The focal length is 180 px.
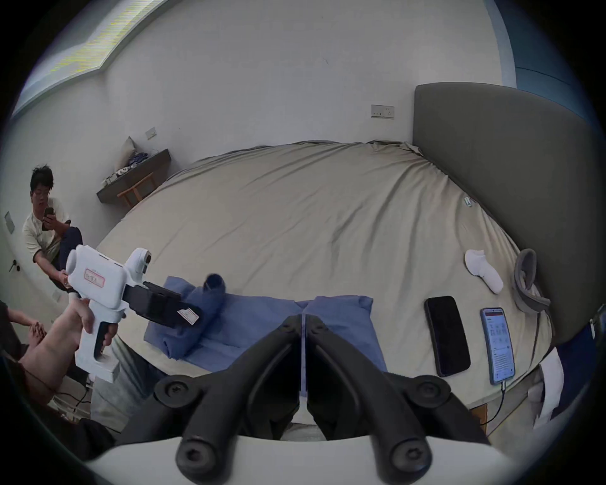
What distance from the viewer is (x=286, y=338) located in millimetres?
81

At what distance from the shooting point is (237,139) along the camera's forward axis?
1288mm

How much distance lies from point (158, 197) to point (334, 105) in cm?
135.6

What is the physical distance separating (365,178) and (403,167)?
0.283 meters

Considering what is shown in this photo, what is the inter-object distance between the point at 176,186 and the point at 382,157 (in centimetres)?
129.2

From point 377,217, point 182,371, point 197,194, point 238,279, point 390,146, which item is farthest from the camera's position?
point 390,146

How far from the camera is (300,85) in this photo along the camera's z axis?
95.7 centimetres

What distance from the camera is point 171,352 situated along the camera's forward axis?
0.213 metres

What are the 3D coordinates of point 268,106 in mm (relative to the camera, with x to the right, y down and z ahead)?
(-259, -1032, 1089)

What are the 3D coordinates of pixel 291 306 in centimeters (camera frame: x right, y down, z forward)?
(-2.0, 10.7, 29.1)

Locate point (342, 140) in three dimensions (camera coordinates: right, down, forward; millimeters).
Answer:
(307, -785, 1222)

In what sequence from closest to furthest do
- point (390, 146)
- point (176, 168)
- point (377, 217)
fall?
point (377, 217)
point (390, 146)
point (176, 168)

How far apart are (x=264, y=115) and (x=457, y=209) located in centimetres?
138.3

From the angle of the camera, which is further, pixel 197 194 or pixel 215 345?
pixel 197 194

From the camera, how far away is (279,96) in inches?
40.63

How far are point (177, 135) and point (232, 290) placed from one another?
1801 mm

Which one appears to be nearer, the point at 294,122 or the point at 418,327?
the point at 418,327

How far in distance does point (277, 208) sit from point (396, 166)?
0.641 metres

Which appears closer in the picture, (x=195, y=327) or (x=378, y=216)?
(x=195, y=327)

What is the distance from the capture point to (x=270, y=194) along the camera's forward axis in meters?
0.654

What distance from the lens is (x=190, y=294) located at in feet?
0.923

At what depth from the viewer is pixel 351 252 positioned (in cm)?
39.4

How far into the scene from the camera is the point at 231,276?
15.03 inches
